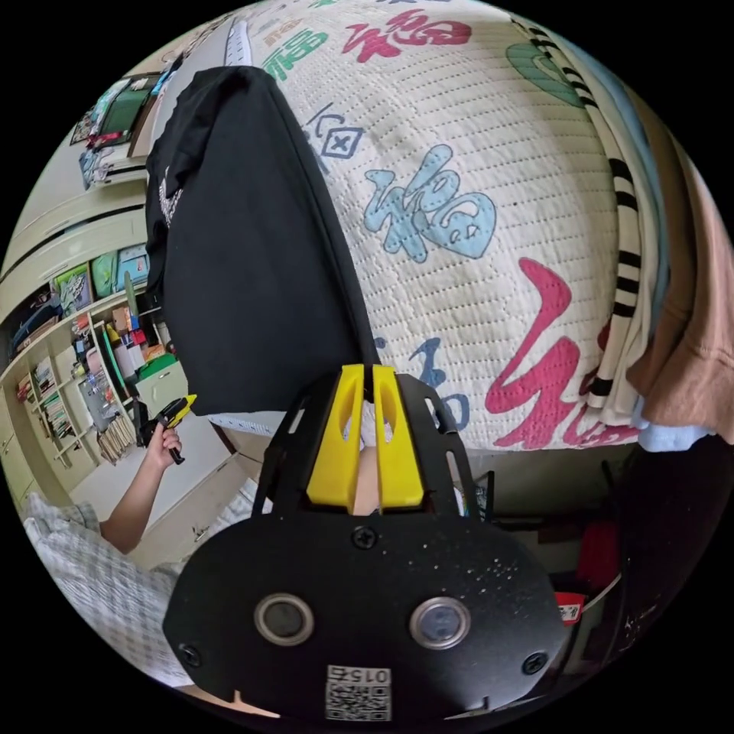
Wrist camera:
**Question:** Tell me which of point <305, 485> and point <518, 371> is more distant from the lens.
**Answer:** point <518, 371>

**Question:** Say how far point <383, 193> is from point <305, 485>. No need to be exact. Say it as you would aloud.
**Answer:** seven inches

**Question:** What distance is point <495, 391> from the camera at? No need to be exact. Say it as you would aloud.
**Answer:** seven inches

**Question:** How far off is point <383, 193> from whoever took this picture? No need to be exact. Say it as you would aloud.
**Answer:** five inches

